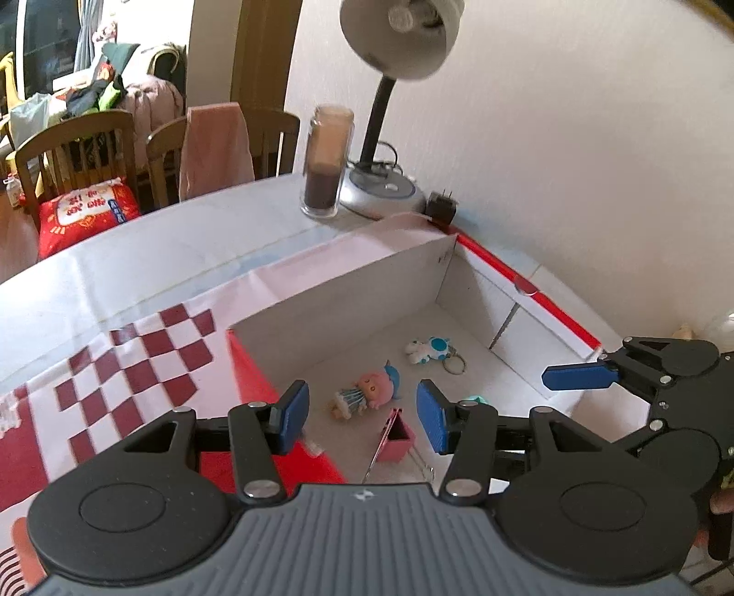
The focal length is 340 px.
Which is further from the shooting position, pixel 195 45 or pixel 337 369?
pixel 195 45

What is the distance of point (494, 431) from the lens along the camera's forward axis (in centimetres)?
8.3

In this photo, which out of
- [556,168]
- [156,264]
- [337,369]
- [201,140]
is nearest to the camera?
[337,369]

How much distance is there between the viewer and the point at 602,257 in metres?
0.550

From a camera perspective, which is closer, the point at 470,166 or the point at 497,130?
the point at 497,130

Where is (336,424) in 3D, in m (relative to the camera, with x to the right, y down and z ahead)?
(-0.025, 0.110, 0.305)

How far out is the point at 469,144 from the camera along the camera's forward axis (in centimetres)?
65.2

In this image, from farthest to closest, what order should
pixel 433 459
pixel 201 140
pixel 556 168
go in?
pixel 201 140, pixel 556 168, pixel 433 459

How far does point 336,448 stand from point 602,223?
1.977 ft

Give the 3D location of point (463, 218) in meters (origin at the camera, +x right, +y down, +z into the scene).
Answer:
(0.200, -0.172, 0.652)

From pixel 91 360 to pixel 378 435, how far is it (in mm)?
310

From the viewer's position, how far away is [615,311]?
1.857 ft

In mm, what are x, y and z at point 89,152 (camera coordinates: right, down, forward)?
(-1247, -694, 1074)

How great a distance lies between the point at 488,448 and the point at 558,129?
2.153 ft

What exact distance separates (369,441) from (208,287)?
262 millimetres

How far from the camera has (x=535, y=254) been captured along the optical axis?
0.656 meters

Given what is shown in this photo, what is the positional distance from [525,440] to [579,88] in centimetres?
65.3

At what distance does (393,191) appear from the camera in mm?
593

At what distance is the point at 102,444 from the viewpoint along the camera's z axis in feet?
0.760

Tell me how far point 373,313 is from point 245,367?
16.8 cm

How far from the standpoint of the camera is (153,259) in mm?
403

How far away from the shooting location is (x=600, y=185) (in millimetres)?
498

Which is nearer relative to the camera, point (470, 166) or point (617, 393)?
point (617, 393)
